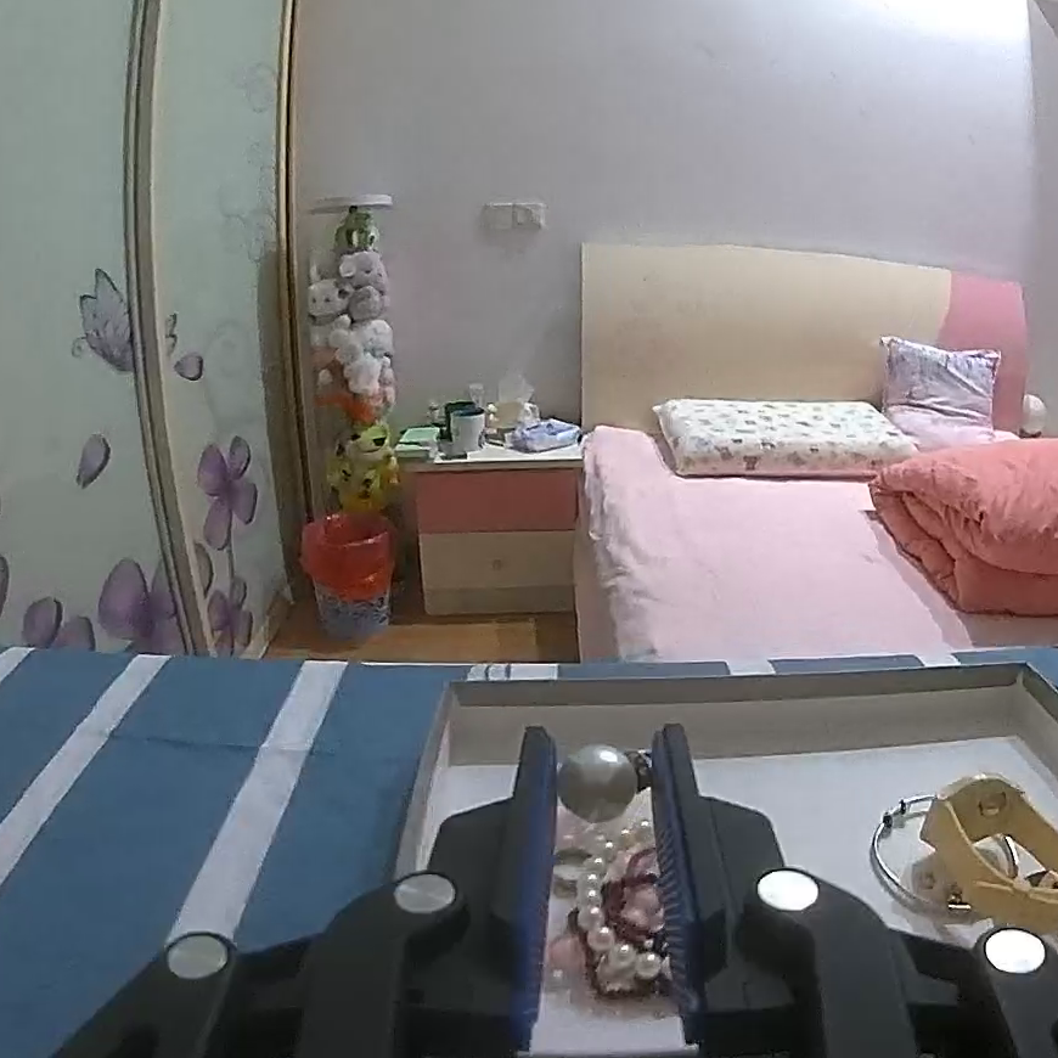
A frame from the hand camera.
<question>Point to the pink bed, then give the depth in meters.</question>
<answer>(727, 552), 1.40m</answer>
<question>Point to the nightstand, then give the depth in meters.</question>
<answer>(497, 530), 1.99m</answer>
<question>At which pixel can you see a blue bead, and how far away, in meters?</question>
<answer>Not visible</answer>
<question>depth from camera for the silvery bead at (602, 782)</question>
<answer>0.12m</answer>
